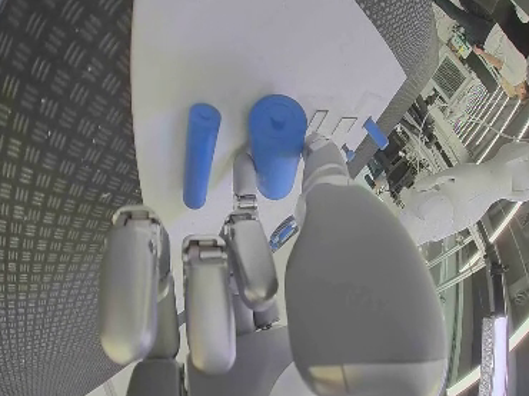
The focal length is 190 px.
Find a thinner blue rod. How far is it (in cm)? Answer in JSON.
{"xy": [202, 153], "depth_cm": 8.1}
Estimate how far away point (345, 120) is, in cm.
16.2
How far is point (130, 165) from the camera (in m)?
0.073
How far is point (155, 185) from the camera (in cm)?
9.2
